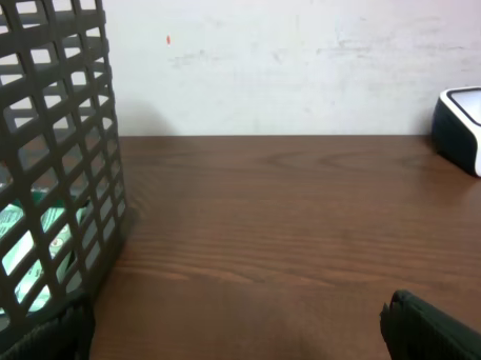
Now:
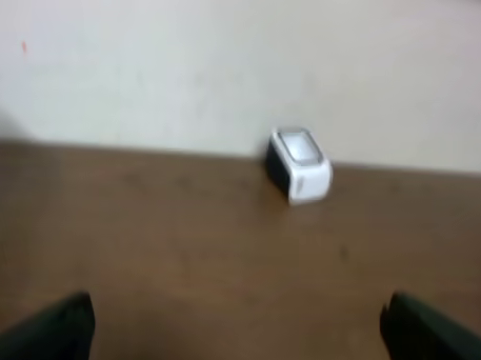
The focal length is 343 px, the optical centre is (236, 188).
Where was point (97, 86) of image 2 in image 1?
[234, 70]
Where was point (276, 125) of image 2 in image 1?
[441, 91]
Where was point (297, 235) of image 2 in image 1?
out of view
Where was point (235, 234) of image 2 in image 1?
[405, 213]
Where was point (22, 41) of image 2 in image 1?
[166, 35]
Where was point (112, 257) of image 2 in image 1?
[259, 234]
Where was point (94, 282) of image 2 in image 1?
[241, 259]
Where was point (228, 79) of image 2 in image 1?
[378, 39]
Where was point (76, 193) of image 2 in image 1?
[217, 176]
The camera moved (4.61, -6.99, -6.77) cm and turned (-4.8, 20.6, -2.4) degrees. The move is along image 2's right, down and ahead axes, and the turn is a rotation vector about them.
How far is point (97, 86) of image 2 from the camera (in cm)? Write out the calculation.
In image 1: (234, 70)
Lens distortion: small
With the camera's turn undone = (234, 70) rotated by (4.8, -20.6, 2.4) degrees = (109, 24)
Shift in y = 24 - 86 = -62 px
Pixels from centre = 24 - 188 = -164 px
Depth = (focal length · move down - pixels from centre · move ahead) / shift = (343 · (-6.99) - (-164) · (-6.77)) / (-62) = (-2397.57 - 1110.28) / (-62) = -3507.85 / (-62) = 56.6 cm
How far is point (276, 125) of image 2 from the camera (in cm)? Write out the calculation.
In image 1: (441, 91)
Lens distortion: small
With the camera's turn undone = (441, 91) rotated by (4.8, -20.6, 2.4) degrees = (305, 79)
Shift in y = 79 - 125 = -46 px
Pixels from centre = 79 - 188 = -109 px
Depth = (focal length · move down - pixels from centre · move ahead) / shift = (343 · (-6.99) - (-109) · (-6.77)) / (-46) = (-2397.57 - 737.93) / (-46) = -3135.5 / (-46) = 68.2 cm
